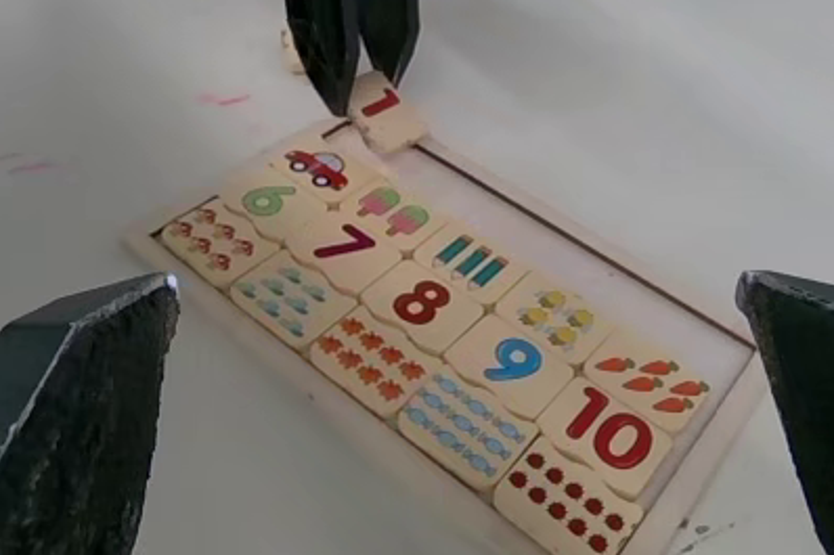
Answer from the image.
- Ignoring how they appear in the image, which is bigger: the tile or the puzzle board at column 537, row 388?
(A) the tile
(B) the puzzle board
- (B) the puzzle board
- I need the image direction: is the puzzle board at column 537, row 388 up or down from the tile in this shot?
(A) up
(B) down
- (A) up
